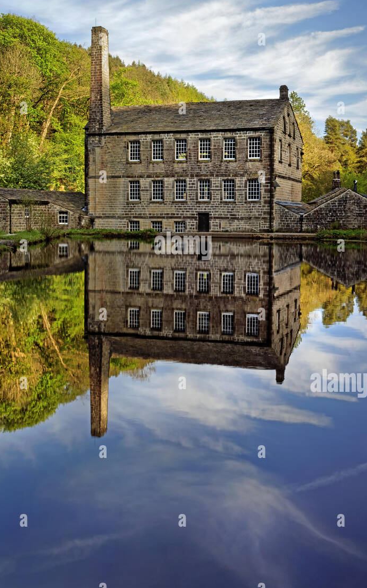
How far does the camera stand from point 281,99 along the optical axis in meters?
49.3

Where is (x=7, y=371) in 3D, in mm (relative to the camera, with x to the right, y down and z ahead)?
(-2451, 1084, 7743)

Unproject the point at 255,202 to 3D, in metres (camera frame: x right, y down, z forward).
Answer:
(6.08, -7.79, 46.53)

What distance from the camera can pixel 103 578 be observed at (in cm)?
360

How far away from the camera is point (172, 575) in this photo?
3589 mm

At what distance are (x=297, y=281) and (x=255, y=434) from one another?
13311 millimetres

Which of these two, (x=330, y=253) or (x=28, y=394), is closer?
(x=28, y=394)

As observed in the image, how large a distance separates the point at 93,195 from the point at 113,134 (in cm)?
592

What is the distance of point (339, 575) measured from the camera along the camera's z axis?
11.8ft

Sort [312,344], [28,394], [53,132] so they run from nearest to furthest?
1. [28,394]
2. [312,344]
3. [53,132]

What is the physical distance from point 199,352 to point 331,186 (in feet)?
193

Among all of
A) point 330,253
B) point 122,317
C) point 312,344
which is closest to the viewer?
point 312,344

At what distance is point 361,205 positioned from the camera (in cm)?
4456

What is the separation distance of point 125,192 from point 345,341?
4170 cm

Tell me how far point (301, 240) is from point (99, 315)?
35.4 metres

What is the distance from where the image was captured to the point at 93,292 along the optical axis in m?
15.4

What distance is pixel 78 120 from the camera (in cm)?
6956

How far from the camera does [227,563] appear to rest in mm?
3715

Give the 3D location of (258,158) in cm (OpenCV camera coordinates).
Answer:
(635, -1139, 4606)

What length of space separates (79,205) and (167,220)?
29.4 feet

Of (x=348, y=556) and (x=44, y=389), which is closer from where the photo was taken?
(x=348, y=556)

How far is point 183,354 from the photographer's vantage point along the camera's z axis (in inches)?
360

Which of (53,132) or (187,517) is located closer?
(187,517)
